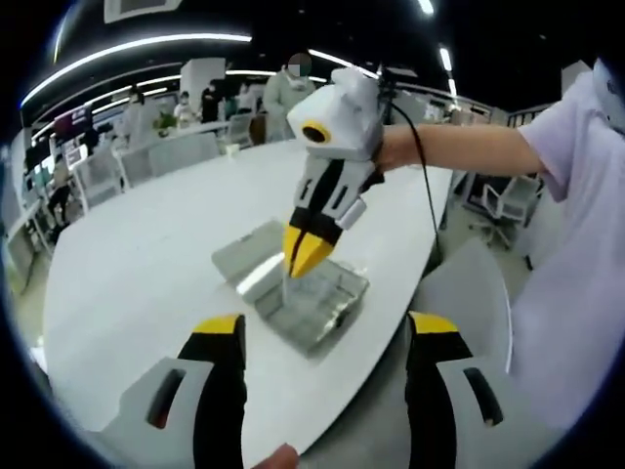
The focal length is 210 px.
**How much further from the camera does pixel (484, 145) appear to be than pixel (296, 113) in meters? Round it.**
Estimated 0.03 metres.

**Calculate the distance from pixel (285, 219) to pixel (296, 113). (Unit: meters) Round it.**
Close to 0.43 metres.

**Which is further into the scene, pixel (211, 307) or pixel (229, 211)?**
Pixel (229, 211) sits farther back.

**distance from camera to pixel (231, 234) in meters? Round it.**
Its depth is about 0.50 metres.

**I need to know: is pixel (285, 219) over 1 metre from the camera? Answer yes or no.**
no

